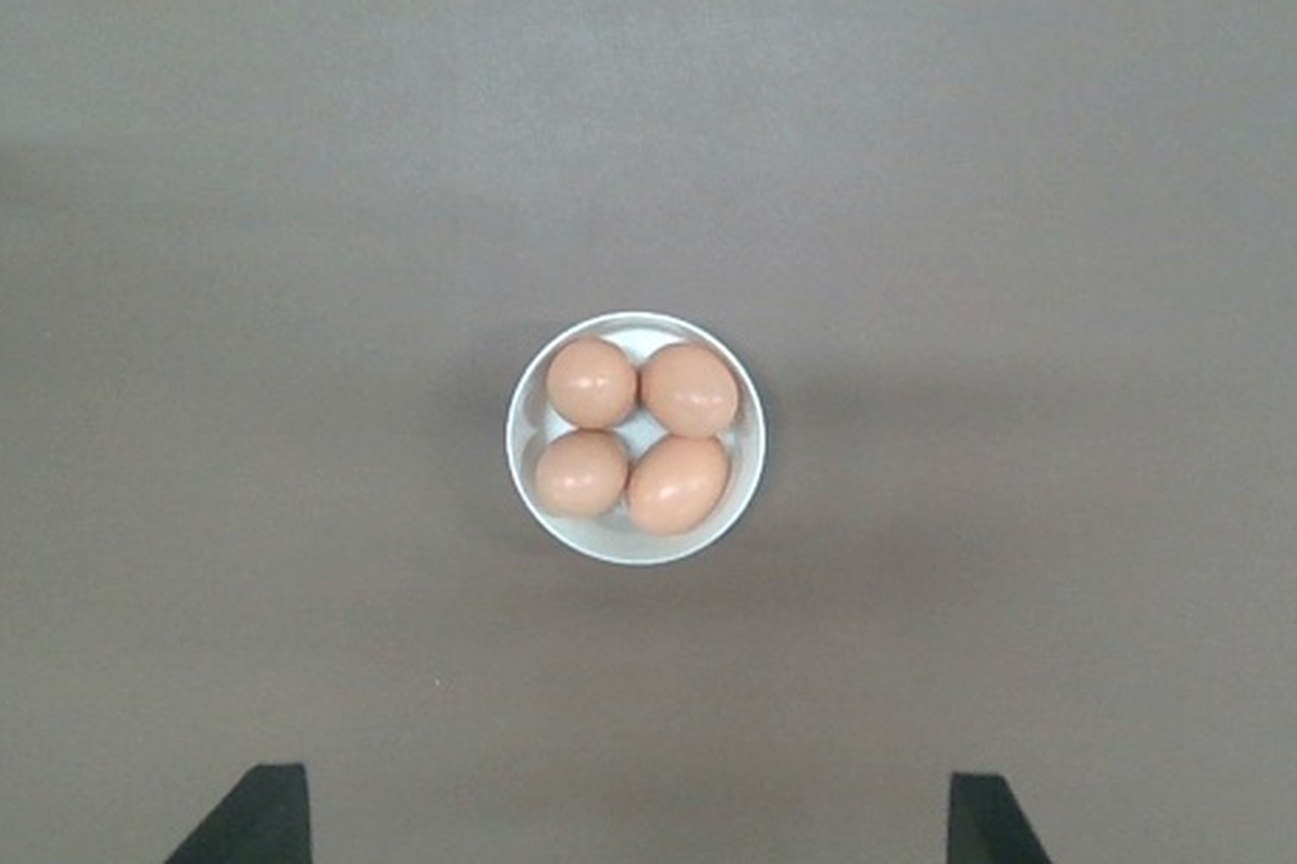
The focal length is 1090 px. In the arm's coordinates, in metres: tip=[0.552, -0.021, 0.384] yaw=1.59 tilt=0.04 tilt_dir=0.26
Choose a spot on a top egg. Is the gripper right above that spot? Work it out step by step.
Top egg: at (586, 372)
Spot straight below the gripper: (672, 421)
Gap right in the image ≈ -0.039 m
Gap up in the image ≈ 0.024 m
Image right, in the arm's axes = (cos(yaw), sin(yaw)) = (cos(1.59), sin(1.59)) = (-0.019, 1.000)
Image up, in the arm's axes = (-sin(yaw), cos(yaw)) = (-1.000, -0.019)
Move = gap right · image right + gap up · image up = -0.039 · (-0.019, 1.000) + 0.024 · (-1.000, -0.019) = (-0.023, -0.039) m
New position = tip + move = (0.552, -0.021) + (-0.023, -0.039) = (0.529, -0.060) m
Distance to move = √((-0.023)² + (-0.039)²) = 0.045 m
Lined up (within 0.02 m)? 0.045 ≥ 0.02, so no
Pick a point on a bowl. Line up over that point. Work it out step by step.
Bowl: at (606, 538)
Spot straight below the gripper: (672, 421)
Gap right in the image ≈ -0.033 m
Gap up in the image ≈ -0.057 m
Image right, in the arm's axes = (cos(yaw), sin(yaw)) = (cos(1.59), sin(1.59)) = (-0.019, 1.000)
Image up, in the arm's axes = (-sin(yaw), cos(yaw)) = (-1.000, -0.019)
Move = gap right · image right + gap up · image up = -0.033 · (-0.019, 1.000) + (-0.057) · (-1.000, -0.019) = (0.058, -0.032) m
New position = tip + move = (0.552, -0.021) + (0.058, -0.032) = (0.610, -0.053) m
Distance to move = √(0.058² + (-0.032)²) = 0.066 m
Lined up before moving (within 0.02 m)? 0.066 ≥ 0.02, so no
